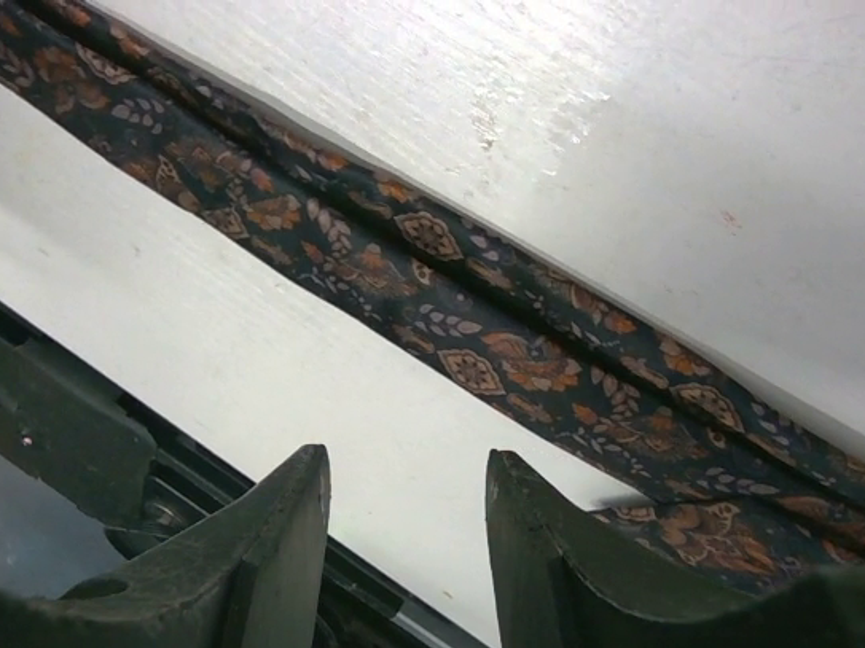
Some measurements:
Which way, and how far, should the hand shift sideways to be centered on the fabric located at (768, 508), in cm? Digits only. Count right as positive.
10.2
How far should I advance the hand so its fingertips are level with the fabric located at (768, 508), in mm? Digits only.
15
